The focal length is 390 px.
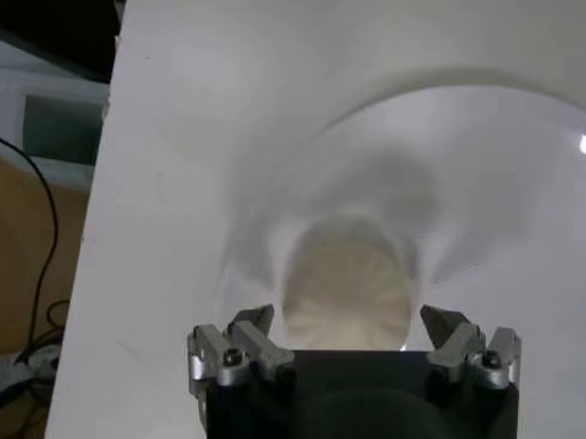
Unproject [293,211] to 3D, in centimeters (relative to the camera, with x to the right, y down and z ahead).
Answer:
(0.1, -0.5, 24.8)

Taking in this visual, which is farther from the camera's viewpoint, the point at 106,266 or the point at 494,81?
the point at 106,266

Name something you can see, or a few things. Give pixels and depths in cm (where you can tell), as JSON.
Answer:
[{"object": "plate", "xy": [541, 239], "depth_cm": 24.3}, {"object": "baozi", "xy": [344, 292]}]

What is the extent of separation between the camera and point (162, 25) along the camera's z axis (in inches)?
11.06

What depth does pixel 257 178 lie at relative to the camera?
26.8 cm

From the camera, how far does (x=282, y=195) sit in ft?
0.803

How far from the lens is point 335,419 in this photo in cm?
12.2

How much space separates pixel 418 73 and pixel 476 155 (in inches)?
2.73

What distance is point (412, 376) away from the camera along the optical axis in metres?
0.145

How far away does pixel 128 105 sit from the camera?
0.921 feet

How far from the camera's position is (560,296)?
0.241 meters

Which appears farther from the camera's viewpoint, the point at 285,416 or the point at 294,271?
the point at 294,271

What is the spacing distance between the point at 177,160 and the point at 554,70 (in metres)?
0.264

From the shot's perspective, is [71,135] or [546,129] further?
[71,135]

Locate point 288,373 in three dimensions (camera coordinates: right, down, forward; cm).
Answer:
(-0.1, 5.7, 14.5)

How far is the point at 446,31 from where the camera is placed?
0.258 m

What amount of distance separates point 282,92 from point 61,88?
0.719 meters

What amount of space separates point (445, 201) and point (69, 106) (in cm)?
80.7
